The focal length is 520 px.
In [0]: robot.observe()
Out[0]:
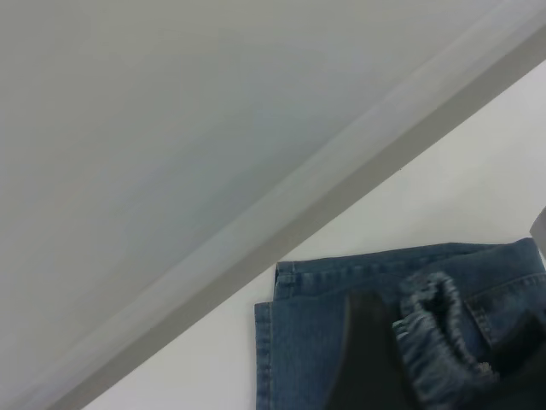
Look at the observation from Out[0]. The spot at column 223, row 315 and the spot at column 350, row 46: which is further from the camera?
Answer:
the spot at column 223, row 315
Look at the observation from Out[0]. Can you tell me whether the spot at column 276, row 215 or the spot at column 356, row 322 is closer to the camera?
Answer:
the spot at column 356, row 322
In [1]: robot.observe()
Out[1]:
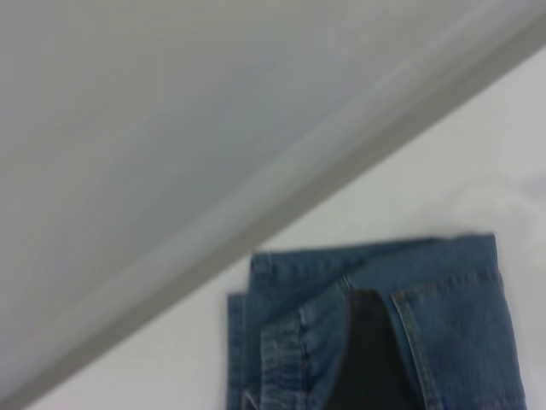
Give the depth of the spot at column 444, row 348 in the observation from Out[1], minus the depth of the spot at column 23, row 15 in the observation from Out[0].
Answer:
0.177 m
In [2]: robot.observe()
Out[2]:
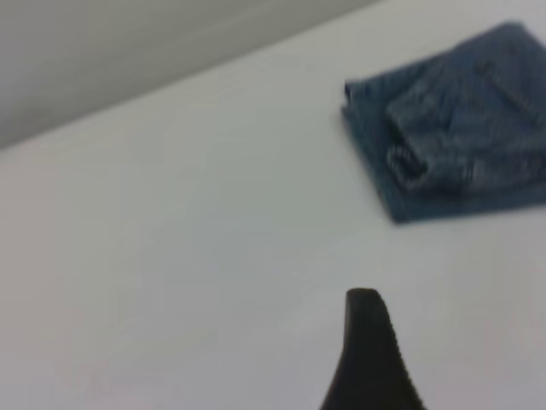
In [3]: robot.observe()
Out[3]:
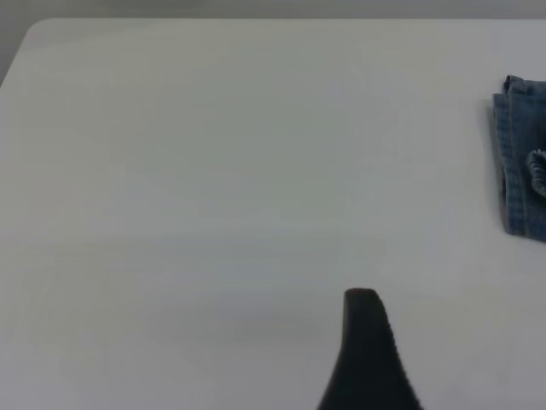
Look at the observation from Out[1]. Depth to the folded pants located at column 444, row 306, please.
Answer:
~0.510 m
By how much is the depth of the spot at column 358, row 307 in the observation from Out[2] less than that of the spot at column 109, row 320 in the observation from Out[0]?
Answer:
0.468 m
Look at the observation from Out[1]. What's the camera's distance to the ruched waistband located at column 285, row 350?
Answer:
~0.527 m
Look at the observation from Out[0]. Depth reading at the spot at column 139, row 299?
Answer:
~0.589 m
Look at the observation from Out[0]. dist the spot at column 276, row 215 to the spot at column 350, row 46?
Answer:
~0.211 m
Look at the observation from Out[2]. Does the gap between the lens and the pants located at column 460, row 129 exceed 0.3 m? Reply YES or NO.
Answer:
YES
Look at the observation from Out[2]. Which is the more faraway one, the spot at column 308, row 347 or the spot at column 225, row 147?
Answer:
the spot at column 225, row 147
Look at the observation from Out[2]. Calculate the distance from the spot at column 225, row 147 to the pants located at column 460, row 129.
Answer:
~0.293 m
